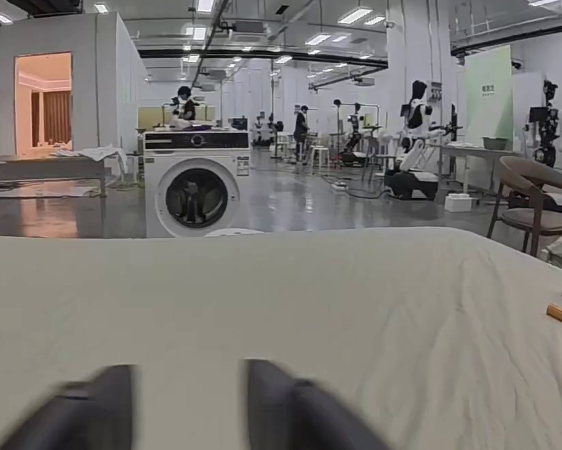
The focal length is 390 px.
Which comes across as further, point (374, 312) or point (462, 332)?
point (374, 312)

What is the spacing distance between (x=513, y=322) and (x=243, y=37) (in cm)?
857.3

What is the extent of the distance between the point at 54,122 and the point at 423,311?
24.022ft

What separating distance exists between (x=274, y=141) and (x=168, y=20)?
382.4cm

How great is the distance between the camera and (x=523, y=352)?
475 millimetres

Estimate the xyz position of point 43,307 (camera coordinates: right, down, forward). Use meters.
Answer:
(-0.372, 0.140, 0.528)

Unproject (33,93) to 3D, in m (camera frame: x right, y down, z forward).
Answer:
(-4.514, -2.447, 5.837)

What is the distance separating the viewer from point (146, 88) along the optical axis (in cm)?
739.5

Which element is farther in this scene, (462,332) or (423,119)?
(423,119)

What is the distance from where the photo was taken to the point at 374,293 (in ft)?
2.23

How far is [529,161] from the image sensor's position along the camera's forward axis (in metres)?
2.27

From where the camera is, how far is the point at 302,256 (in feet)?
2.87

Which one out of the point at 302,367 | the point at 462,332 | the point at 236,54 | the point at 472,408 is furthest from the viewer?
the point at 236,54

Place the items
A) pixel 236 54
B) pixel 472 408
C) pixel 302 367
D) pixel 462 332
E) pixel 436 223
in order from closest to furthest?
1. pixel 472 408
2. pixel 302 367
3. pixel 462 332
4. pixel 436 223
5. pixel 236 54

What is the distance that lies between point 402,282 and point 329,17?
8879mm

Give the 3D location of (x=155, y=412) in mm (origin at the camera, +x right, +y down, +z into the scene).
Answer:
(-120, 194, 353)

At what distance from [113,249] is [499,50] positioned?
18.611 ft

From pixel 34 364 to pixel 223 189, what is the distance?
1844mm

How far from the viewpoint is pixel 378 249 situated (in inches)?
37.18

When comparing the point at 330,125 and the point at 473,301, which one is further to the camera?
the point at 330,125

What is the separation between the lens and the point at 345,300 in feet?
2.13

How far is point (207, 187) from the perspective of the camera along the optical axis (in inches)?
87.00

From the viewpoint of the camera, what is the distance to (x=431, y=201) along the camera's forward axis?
502.0cm
